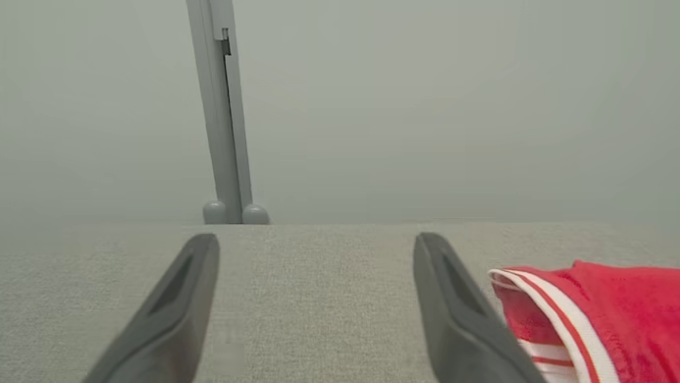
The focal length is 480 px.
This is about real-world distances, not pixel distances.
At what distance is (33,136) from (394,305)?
0.662m

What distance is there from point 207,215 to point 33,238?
13.89 inches

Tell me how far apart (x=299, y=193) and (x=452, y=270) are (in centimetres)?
65.2

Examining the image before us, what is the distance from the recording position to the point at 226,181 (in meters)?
0.751

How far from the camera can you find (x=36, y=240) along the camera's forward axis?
41.8 cm

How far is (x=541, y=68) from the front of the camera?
2.143 ft

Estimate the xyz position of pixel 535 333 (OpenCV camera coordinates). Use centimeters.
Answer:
(9.0, 6.6, 23.0)

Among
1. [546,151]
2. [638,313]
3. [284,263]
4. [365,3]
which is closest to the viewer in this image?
[638,313]

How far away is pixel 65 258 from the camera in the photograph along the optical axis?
0.383m

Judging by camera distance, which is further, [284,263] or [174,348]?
[284,263]

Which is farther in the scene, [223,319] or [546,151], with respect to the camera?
[546,151]

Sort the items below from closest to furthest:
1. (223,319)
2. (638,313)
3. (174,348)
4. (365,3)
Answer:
(174,348), (638,313), (223,319), (365,3)

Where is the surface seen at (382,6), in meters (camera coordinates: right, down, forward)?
(0.051, -0.235, 0.622)

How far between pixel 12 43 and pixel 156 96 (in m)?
0.215

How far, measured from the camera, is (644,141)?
69.4 centimetres

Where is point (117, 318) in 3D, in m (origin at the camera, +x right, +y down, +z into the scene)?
(-0.148, 0.084, 0.308)

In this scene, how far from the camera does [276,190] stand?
0.738 m

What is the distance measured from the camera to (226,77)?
681mm

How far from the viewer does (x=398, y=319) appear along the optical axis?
12.47 inches

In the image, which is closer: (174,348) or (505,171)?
(174,348)

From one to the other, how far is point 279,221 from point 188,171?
16.1 centimetres

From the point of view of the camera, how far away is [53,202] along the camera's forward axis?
2.513 feet

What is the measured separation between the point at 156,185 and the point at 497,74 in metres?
0.530
